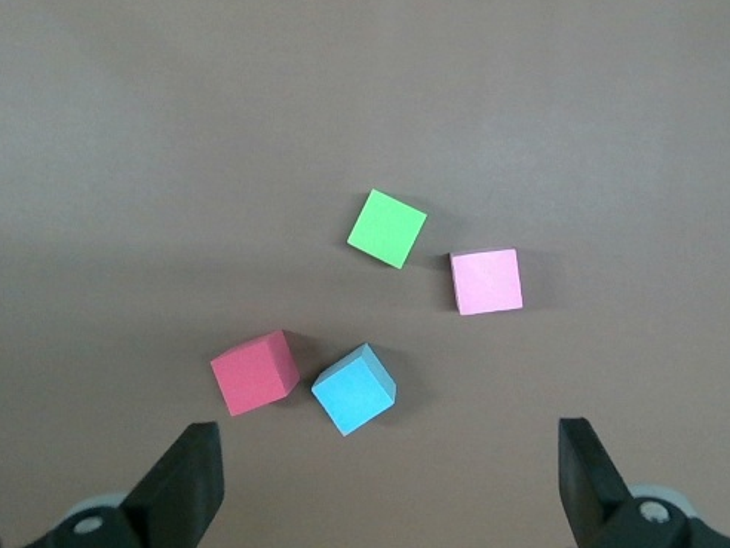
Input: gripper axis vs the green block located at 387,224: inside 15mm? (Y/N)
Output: N
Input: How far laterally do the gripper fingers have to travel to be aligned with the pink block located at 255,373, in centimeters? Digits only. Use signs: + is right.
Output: -15.7
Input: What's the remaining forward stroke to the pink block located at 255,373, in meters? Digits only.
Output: 0.391
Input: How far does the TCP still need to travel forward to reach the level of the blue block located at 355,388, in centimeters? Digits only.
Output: 38.7
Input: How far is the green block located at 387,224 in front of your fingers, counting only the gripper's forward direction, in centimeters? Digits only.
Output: 40.4
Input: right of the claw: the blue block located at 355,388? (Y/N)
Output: N
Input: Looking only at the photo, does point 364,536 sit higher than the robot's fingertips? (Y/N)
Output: N
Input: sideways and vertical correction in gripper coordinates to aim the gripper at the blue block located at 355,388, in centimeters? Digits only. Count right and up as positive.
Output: [-5.8, -15.2]
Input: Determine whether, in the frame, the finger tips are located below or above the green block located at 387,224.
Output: below
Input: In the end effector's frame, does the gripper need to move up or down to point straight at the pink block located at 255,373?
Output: down
